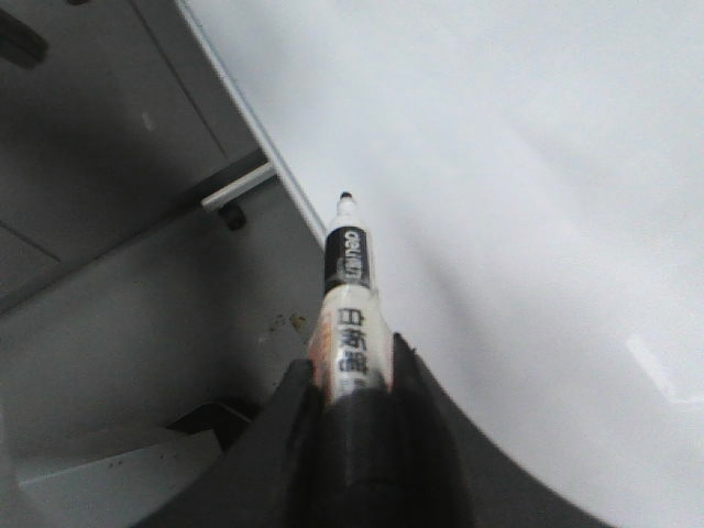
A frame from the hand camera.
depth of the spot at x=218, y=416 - 103 centimeters
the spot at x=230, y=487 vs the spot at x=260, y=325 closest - The spot at x=230, y=487
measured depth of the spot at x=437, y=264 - 35 centimeters
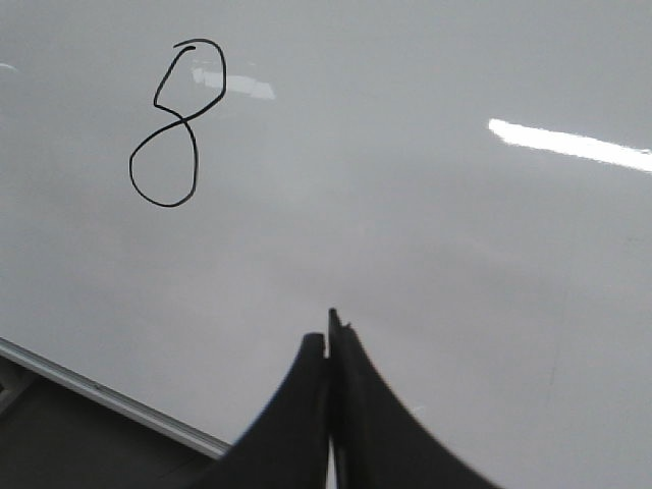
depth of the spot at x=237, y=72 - 38 centimeters
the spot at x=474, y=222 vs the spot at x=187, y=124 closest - The spot at x=474, y=222
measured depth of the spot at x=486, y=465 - 34 centimeters
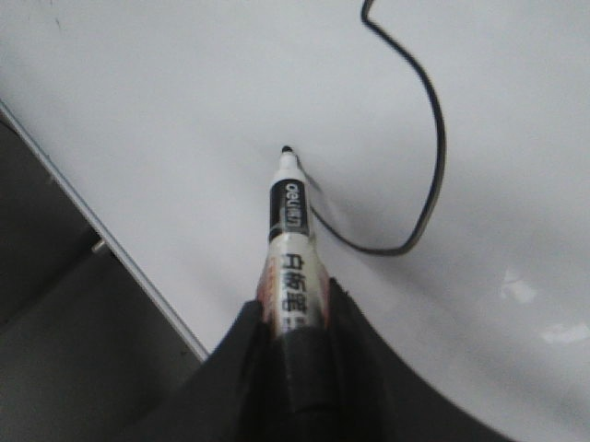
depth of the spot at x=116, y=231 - 38 centimeters
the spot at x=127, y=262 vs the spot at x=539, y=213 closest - The spot at x=539, y=213
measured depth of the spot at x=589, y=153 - 11 centimeters
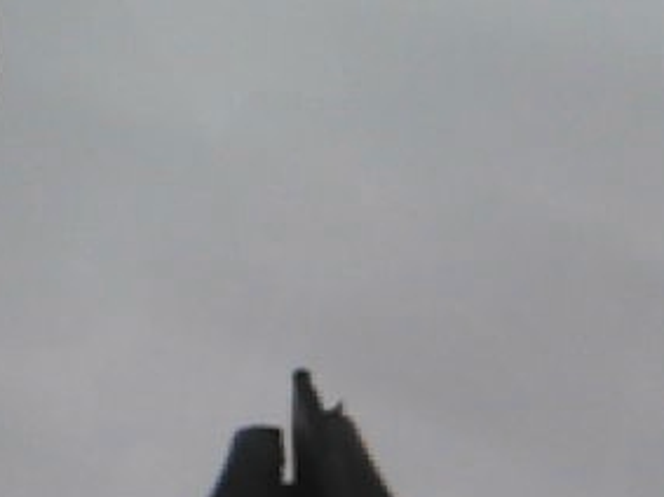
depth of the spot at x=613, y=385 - 34 centimeters
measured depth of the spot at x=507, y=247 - 34 centimeters
